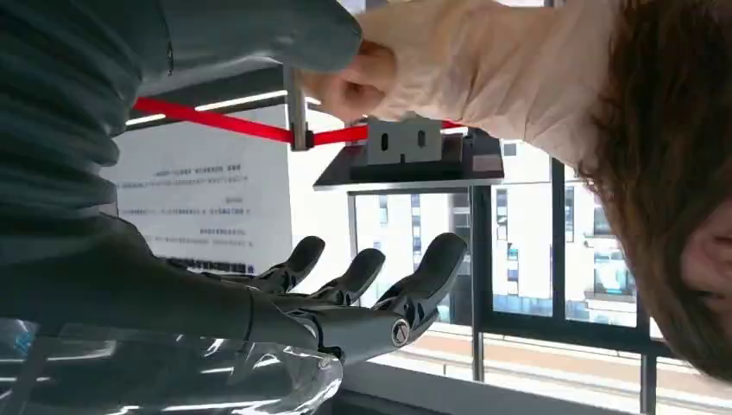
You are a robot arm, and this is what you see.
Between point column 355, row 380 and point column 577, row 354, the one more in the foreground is point column 577, row 354.
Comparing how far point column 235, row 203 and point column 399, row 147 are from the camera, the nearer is point column 399, row 147.
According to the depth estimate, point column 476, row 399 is 2.97 meters from the camera.
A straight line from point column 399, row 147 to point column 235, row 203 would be 2.63 meters long.
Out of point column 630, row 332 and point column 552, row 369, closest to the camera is point column 630, row 332.
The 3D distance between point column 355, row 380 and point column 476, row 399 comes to 1.16 meters.
